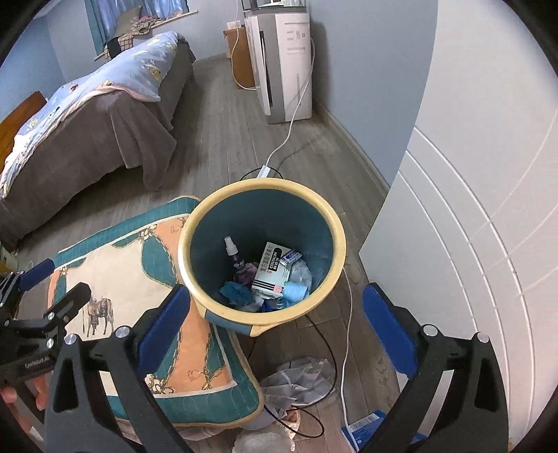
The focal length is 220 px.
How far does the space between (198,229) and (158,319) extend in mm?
294

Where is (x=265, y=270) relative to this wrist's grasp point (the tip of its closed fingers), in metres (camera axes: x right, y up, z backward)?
(-0.024, -0.057, -0.335)

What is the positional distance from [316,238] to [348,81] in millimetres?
618

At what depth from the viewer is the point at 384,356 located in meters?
0.414

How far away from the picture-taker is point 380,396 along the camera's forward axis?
35.7cm

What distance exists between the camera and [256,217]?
17.45 inches

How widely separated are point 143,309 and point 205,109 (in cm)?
130.2

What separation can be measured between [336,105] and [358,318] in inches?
32.05

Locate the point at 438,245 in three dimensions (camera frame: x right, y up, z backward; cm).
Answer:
(22.9, -2.4, -23.8)

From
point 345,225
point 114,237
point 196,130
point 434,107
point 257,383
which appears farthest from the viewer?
point 196,130

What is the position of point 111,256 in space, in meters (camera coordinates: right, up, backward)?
(-0.362, -0.063, -0.365)

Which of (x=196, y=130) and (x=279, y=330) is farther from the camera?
(x=196, y=130)

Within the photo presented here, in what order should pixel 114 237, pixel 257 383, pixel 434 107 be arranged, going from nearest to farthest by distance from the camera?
pixel 434 107 < pixel 257 383 < pixel 114 237

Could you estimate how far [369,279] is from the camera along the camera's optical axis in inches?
20.24

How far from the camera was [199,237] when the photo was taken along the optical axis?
35.6 centimetres

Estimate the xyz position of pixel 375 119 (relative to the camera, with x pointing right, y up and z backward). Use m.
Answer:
(0.312, 0.344, -0.563)

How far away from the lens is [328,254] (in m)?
0.355

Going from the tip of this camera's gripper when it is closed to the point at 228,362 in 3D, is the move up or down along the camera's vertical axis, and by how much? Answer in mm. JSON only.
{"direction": "down", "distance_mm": 165}

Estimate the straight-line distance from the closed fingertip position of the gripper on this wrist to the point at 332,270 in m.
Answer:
0.174

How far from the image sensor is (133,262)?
354mm

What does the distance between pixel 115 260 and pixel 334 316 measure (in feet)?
1.739

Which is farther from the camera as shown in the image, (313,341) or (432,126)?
(313,341)

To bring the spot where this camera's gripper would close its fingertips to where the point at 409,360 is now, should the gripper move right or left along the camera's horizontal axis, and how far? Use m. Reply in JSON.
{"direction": "right", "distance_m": 0.047}

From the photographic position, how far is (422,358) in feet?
0.163

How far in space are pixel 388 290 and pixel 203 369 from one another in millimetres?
398

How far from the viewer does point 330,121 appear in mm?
883

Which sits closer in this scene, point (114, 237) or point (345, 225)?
point (114, 237)
